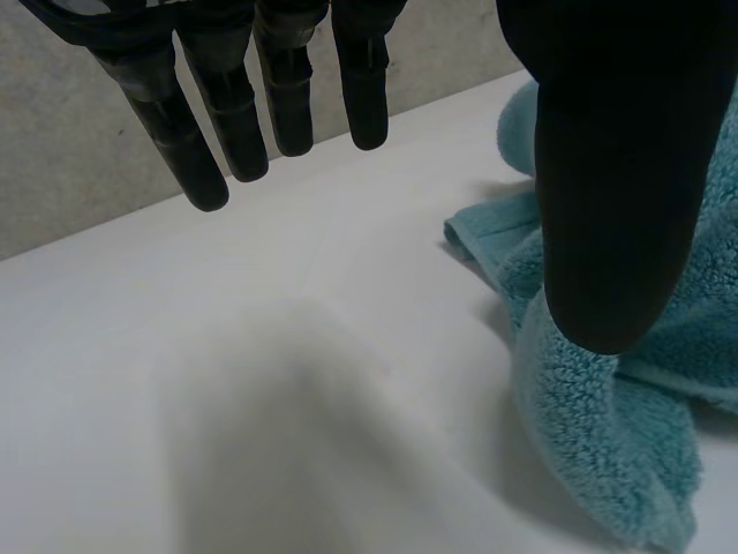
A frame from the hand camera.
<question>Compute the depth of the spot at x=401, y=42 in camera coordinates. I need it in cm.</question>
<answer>The spot at x=401, y=42 sits about 72.0 cm away.</answer>
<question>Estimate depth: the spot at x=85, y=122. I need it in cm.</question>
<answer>Maybe 55.3 cm.</answer>
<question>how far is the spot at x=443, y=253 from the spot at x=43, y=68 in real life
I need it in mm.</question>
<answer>Around 502 mm.</answer>
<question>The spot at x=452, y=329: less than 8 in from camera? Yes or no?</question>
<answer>No.</answer>
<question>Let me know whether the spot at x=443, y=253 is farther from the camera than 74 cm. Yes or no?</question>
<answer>No.</answer>
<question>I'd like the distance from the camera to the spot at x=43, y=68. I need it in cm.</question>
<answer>I'd say 51.5 cm.</answer>
